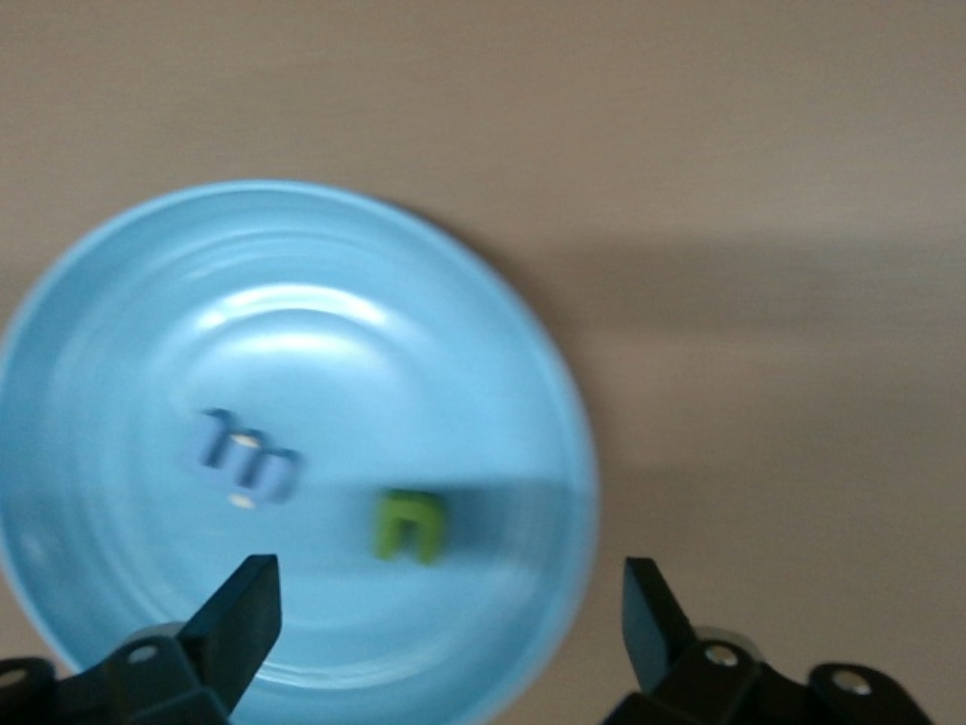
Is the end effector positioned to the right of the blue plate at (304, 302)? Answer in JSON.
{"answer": true}
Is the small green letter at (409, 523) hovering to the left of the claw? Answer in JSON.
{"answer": true}
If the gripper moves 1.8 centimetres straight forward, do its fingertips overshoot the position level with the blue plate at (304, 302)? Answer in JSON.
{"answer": false}
